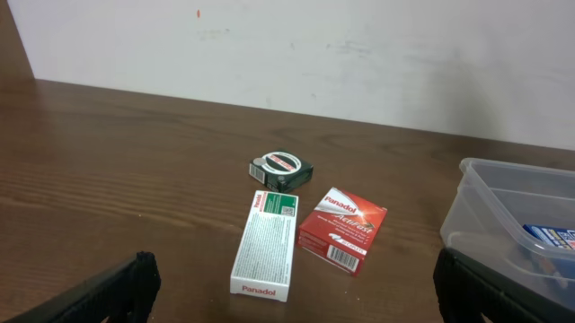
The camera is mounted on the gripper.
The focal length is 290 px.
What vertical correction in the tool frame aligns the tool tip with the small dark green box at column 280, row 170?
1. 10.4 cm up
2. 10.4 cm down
2. 10.4 cm down

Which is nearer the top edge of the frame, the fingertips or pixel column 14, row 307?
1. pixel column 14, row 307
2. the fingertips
2. the fingertips

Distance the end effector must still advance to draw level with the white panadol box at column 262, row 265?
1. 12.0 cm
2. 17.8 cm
1. 12.0 cm

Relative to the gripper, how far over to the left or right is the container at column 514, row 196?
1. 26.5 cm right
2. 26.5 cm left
1. 26.5 cm right

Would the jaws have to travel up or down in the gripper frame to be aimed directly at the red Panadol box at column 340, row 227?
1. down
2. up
1. down

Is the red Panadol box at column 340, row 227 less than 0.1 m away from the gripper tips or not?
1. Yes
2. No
2. No

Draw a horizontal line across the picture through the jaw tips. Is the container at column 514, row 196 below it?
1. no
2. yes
1. no

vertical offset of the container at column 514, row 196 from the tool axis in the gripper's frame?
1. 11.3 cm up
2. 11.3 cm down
2. 11.3 cm down

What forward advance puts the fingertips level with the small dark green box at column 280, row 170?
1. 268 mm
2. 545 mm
1. 268 mm

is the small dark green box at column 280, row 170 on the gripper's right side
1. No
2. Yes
1. No

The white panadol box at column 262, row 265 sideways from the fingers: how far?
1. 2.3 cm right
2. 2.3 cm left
2. 2.3 cm left

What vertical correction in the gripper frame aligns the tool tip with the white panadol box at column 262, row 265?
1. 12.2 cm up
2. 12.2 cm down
2. 12.2 cm down

